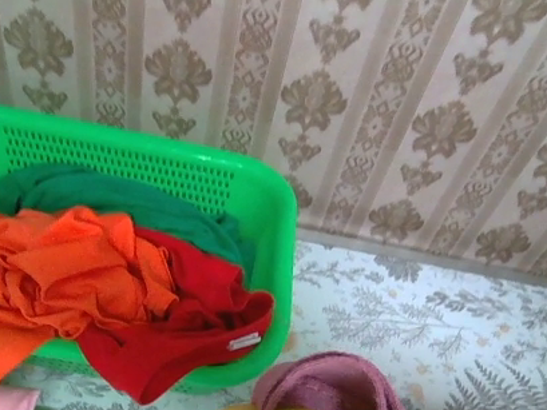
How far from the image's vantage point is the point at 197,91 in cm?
54.9

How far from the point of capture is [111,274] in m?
0.387

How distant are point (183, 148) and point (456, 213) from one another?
33.3 cm

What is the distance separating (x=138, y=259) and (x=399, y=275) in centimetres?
32.8

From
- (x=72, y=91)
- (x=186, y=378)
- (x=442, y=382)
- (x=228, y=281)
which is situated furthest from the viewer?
(x=72, y=91)

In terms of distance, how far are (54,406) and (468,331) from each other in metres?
0.431

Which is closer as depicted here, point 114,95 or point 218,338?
point 218,338

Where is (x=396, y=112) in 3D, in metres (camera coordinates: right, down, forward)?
(0.127, -0.094, 0.551)

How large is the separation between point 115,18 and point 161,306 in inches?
11.25

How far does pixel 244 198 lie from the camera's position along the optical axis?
562mm

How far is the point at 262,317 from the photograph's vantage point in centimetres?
39.7

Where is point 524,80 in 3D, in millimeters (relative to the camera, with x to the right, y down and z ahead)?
(242, -119, 518)

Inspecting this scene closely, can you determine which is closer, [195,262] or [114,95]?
[195,262]

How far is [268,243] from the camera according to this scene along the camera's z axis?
1.672ft

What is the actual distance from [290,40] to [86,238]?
0.881ft

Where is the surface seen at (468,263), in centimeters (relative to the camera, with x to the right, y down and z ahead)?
(24.7, 7.5, 66.3)

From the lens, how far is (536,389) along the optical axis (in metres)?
0.538

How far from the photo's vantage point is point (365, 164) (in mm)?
598

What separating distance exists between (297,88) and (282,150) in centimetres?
7.8

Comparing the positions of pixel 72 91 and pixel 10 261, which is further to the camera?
pixel 72 91

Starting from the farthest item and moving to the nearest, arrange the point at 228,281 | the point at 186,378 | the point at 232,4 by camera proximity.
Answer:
the point at 232,4 > the point at 228,281 > the point at 186,378

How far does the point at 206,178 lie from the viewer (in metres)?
0.560

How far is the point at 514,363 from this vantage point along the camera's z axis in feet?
1.822
